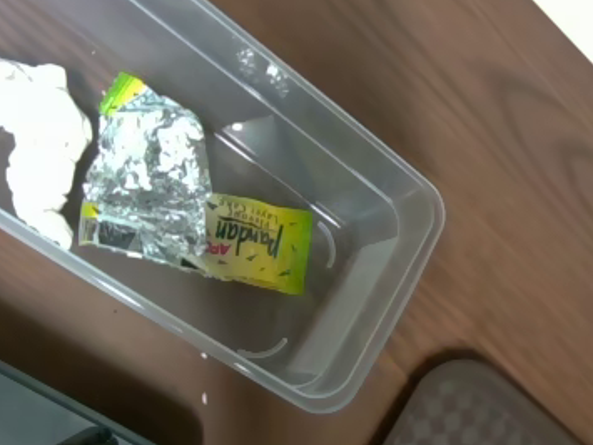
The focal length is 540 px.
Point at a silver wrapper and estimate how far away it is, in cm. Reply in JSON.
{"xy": [149, 189], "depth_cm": 29.3}
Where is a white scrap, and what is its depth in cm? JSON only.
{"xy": [10, 96], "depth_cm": 26.6}
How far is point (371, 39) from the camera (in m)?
0.406
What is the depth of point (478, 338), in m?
0.403
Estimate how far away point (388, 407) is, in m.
0.363
